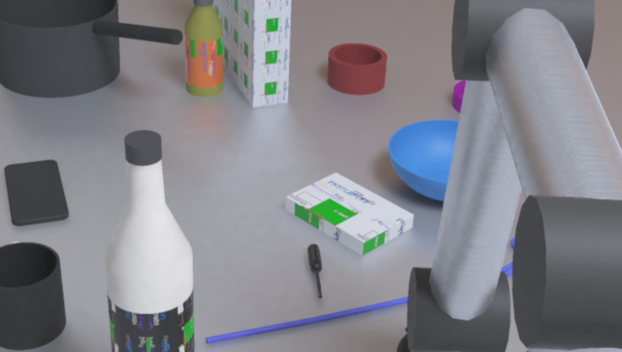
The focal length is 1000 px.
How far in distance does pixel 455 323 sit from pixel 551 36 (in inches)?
13.83

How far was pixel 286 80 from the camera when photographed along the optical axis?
4.990 ft

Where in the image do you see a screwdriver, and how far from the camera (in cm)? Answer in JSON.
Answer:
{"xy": [315, 265], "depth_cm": 116.2}

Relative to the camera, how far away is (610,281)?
497mm

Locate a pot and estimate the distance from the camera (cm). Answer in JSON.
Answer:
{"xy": [61, 48], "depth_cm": 148.5}

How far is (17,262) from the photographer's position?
107.1cm

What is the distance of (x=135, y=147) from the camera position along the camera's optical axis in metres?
0.801

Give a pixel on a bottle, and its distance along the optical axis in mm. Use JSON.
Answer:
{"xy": [203, 47], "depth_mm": 1506}

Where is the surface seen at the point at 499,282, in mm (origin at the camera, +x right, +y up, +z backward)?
(180, -101, -952)

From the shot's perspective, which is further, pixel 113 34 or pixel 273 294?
pixel 113 34

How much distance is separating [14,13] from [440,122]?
722 mm

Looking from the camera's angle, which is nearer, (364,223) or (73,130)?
(364,223)

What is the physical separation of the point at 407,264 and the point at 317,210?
0.444ft

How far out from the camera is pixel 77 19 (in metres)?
1.661

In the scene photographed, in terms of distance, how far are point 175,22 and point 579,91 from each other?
1267 millimetres

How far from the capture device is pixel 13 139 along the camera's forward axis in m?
1.410

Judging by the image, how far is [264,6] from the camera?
1.446m

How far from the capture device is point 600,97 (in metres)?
1.605

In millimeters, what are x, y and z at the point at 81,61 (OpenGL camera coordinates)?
(-348, 173, -1510)

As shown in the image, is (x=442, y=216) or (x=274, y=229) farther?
(x=274, y=229)
